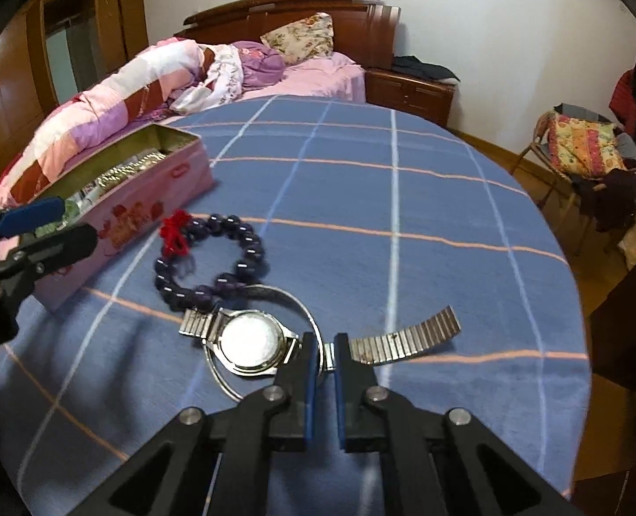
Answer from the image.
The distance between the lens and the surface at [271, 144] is twenty-seven centimetres.
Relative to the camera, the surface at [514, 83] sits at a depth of one hundred thirteen centimetres.
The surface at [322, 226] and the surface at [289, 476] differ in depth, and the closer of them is the surface at [289, 476].
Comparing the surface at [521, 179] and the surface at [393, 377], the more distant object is the surface at [521, 179].
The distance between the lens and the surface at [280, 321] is fourteen centimetres.
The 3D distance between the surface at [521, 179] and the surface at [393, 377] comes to one hundred eighty-nine centimetres.
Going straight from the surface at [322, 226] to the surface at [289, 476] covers fifteen centimetres.
